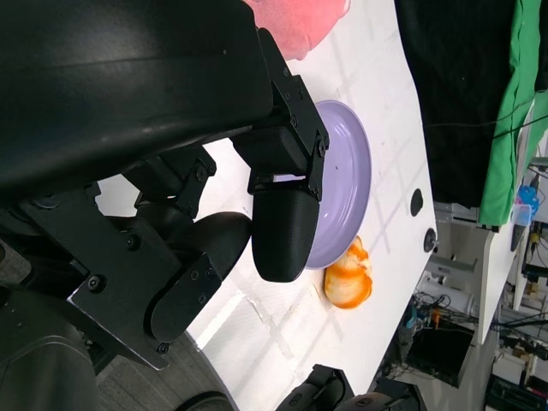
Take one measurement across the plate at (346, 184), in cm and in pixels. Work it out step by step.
Actual size ≈ 19.3 cm
Edges: (336, 260), (346, 105)
Apparent size = √((346 − 336)² + (260 − 105)²) = 155 px
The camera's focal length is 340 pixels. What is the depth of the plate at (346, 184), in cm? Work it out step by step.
Depth = focal length × actual size ÷ apparent size = 340 × 19.3 ÷ 155 = 42.3 cm
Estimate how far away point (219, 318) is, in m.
0.339
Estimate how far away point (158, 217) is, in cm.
11.8
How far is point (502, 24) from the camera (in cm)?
69.6
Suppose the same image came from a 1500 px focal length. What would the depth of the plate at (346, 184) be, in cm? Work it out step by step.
Depth = focal length × actual size ÷ apparent size = 1500 × 19.3 ÷ 155 = 186.8 cm
